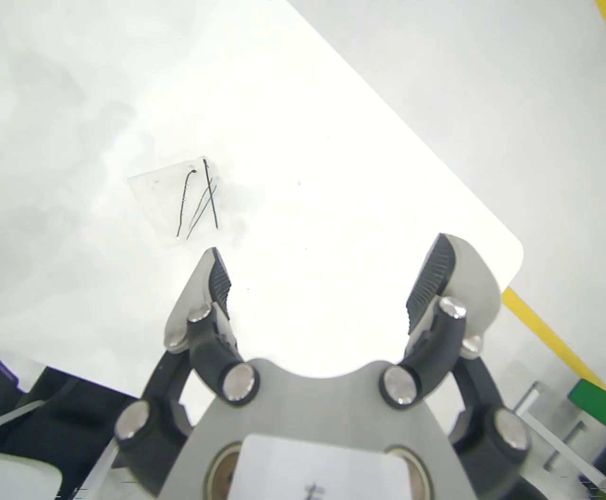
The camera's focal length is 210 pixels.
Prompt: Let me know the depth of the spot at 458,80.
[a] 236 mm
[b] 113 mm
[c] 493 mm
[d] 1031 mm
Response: d

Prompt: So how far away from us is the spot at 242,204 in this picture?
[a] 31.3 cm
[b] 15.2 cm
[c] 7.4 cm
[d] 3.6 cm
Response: a

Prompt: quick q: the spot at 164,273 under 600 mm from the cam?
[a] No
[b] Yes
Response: b

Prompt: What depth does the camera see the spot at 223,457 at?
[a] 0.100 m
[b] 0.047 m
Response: b

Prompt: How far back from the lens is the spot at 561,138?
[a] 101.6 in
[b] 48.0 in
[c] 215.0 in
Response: b

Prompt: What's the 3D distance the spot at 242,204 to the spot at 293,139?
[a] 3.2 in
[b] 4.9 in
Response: b

